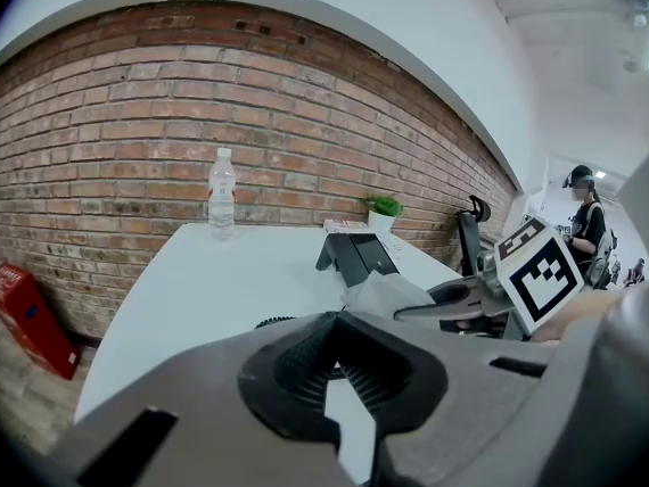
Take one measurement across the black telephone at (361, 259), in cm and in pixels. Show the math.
Real size ≈ 15.0 cm
Edges: (318, 259), (391, 259)
Size in pixels = 391 − 318 = 73 px
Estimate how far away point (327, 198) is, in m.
0.621
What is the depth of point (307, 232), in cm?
58.4
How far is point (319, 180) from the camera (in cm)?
58.3
